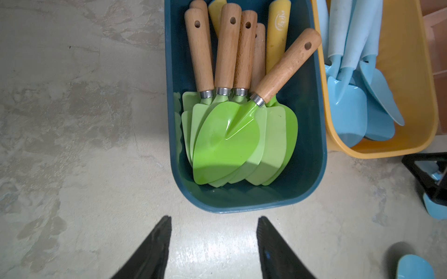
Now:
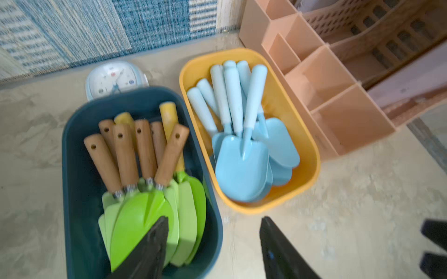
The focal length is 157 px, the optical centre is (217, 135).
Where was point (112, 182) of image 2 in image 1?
[207, 77]
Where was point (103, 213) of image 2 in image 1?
[183, 110]
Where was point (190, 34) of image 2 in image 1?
out of view
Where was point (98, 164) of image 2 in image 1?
[196, 51]
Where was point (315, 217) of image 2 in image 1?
[379, 185]
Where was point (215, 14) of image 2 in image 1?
out of view
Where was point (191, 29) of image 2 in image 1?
out of view
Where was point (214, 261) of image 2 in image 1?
[309, 190]
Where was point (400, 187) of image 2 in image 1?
out of view
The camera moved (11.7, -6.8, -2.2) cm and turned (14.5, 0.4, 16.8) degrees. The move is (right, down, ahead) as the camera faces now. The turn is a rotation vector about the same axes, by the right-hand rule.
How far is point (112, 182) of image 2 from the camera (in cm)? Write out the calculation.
Match in image 1: (207, 77)
Lens distortion: small
With the camera's turn undone = (207, 77) rotated by (-14.5, -0.4, -16.8) degrees = (197, 124)
Parallax in x = 197 - 112 = 85 px
Pixels from centre = 197 - 217 = -20 px
Depth = (focal length * move right - pixels from centre * move ahead) / parallax = (157 * 11.7 - (-20) * (-2.2)) / 85 = (1836.9 - 44) / 85 = 1792.9 / 85 = 21.1 cm
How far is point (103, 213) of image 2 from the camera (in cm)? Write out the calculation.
Match in image 1: (183, 110)
Lens distortion: small, but non-square pixels can throw off triangulation
Depth by eye ~ 22.0 cm
